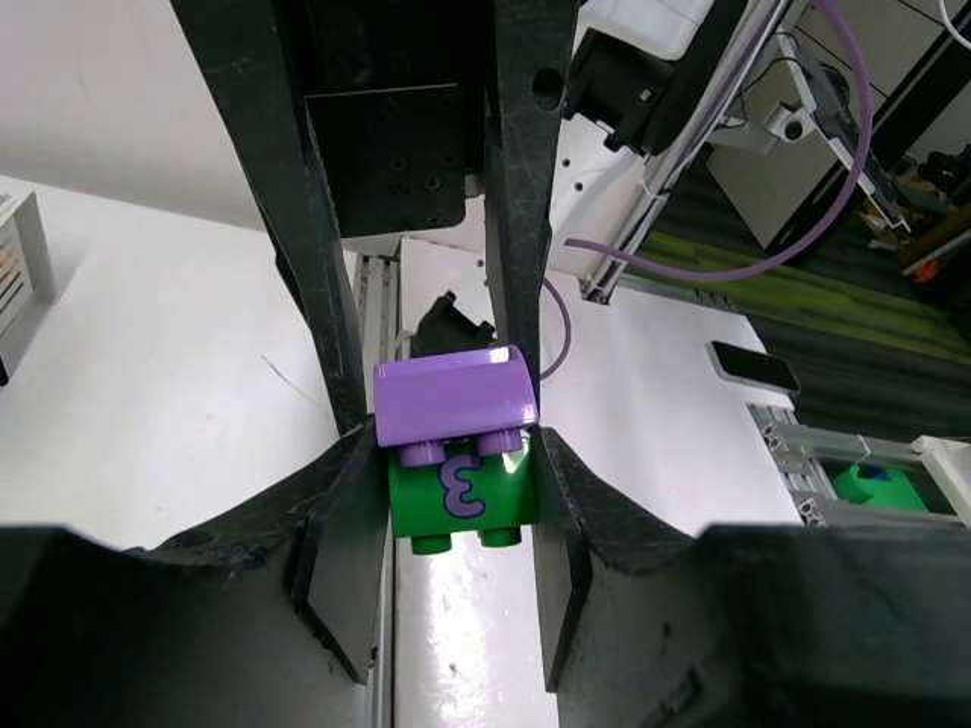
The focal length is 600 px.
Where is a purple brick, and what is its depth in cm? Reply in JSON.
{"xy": [454, 398], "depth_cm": 11.9}
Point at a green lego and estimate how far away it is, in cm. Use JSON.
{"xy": [489, 513], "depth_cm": 12.3}
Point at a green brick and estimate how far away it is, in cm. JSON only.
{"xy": [460, 501], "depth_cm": 12.2}
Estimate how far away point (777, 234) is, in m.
3.39
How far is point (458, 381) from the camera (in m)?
0.12
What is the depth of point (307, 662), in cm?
7.5
